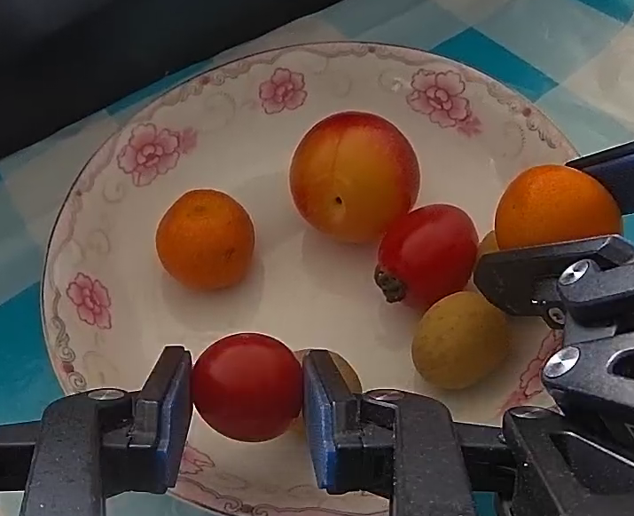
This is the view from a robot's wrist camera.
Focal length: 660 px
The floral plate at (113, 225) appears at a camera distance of 22 centimetres.
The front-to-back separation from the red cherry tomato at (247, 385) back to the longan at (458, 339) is 4 centimetres.
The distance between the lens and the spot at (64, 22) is 23 centimetres.
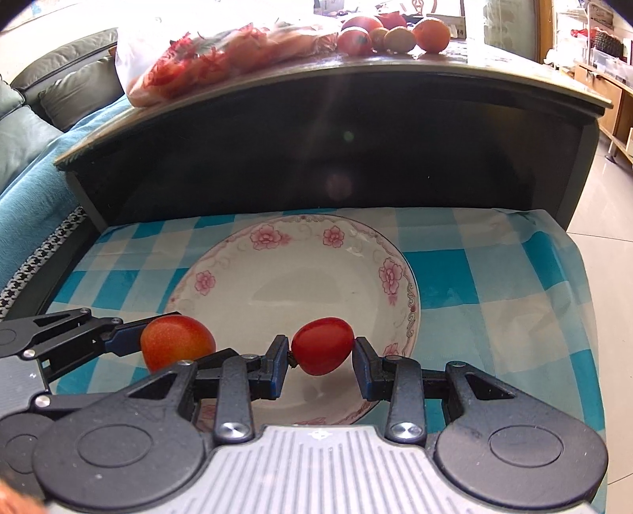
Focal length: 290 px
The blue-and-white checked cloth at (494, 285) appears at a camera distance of 19 centimetres.
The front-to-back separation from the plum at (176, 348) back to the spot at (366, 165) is 11 centimetres.
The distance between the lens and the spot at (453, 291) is 19 centimetres.
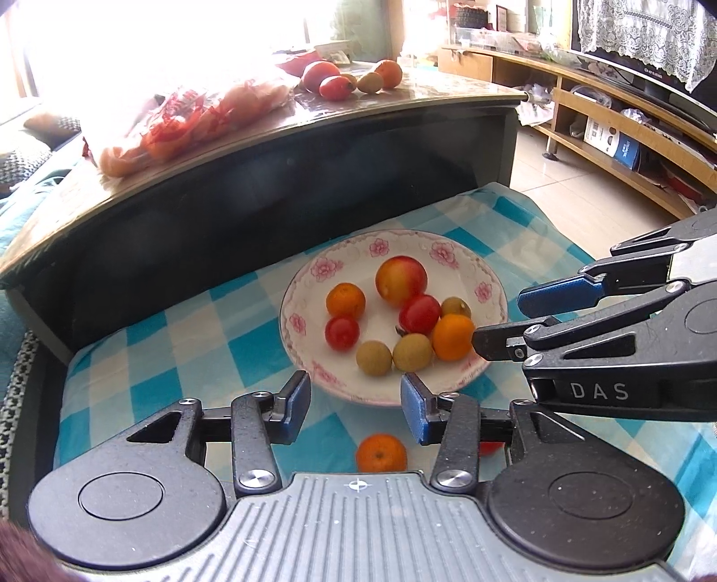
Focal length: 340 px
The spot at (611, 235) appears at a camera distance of 73 centimetres.
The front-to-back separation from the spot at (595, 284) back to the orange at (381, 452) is 5 centimetres.
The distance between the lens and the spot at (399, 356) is 23 centimetres.
